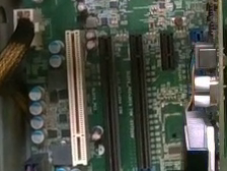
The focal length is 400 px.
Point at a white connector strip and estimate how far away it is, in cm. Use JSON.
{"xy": [73, 97], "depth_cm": 25.5}
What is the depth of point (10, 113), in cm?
25.2
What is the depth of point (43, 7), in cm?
27.1
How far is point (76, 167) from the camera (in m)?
0.264
